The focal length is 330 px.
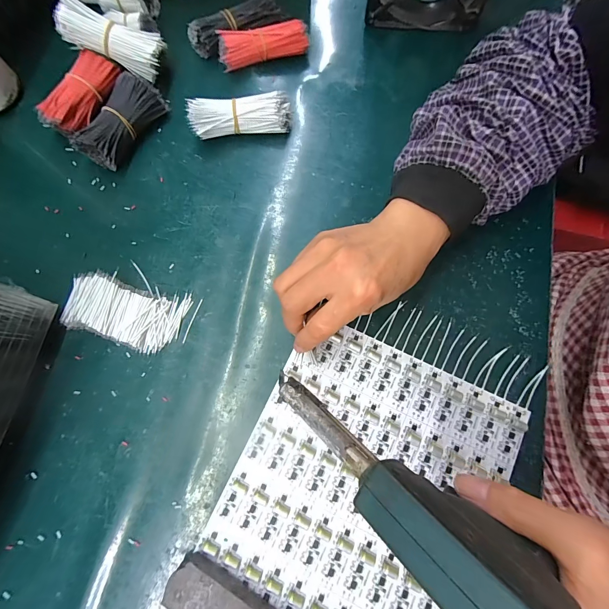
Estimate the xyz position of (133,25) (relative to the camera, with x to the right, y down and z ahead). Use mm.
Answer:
(-174, -284, 333)

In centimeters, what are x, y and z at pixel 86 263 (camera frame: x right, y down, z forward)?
(-20.1, -3.8, 30.3)

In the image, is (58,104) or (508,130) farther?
(58,104)

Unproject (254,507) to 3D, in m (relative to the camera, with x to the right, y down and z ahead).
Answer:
(-0.039, 0.157, 0.253)

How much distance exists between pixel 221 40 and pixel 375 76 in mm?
165

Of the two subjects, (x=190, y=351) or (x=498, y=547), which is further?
(x=190, y=351)

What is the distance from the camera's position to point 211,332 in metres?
0.29

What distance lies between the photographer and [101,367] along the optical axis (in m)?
0.28

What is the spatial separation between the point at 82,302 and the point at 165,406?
11.7cm

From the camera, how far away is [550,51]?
0.24m

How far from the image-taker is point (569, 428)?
314 mm

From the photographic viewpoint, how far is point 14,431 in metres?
0.27

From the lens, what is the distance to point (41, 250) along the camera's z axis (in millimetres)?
308

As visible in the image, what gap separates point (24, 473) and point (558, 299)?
53.1 centimetres

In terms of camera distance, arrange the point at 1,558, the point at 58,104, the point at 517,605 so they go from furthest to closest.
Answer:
the point at 58,104 → the point at 1,558 → the point at 517,605

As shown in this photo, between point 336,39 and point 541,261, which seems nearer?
point 541,261

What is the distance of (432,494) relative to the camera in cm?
15.7

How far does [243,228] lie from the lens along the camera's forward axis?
1.023 ft

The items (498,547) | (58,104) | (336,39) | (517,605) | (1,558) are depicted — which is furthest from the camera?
(336,39)

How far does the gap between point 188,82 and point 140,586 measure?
46.6cm

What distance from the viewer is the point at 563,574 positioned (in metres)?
0.15

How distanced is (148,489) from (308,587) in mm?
141

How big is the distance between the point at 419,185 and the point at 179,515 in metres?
0.32
